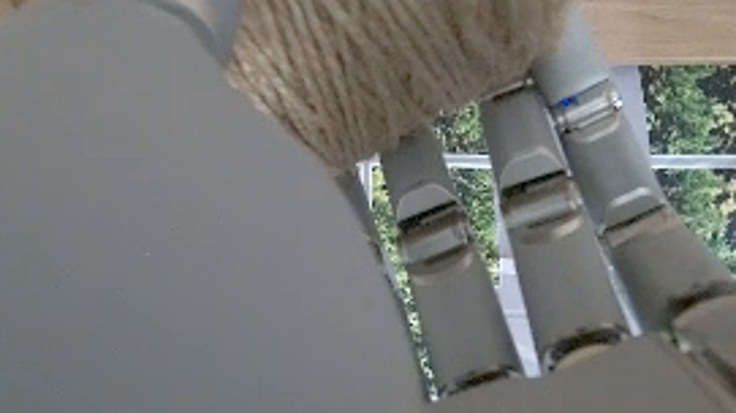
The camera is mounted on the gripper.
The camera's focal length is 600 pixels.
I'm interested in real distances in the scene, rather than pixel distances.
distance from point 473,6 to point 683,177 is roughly 53.0 centimeters
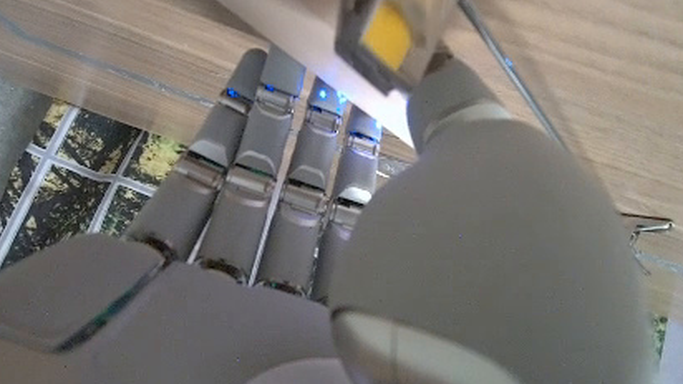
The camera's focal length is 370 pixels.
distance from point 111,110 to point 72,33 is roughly 24.2 centimeters
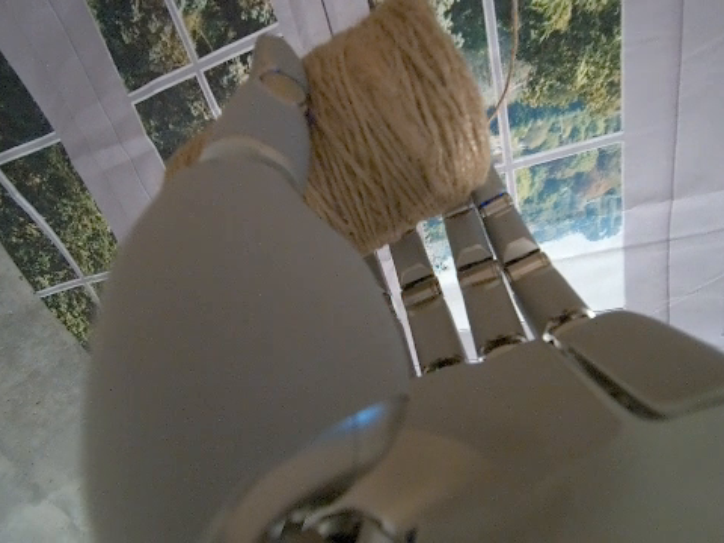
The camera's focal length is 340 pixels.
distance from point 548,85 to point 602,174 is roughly 11.0 centimeters
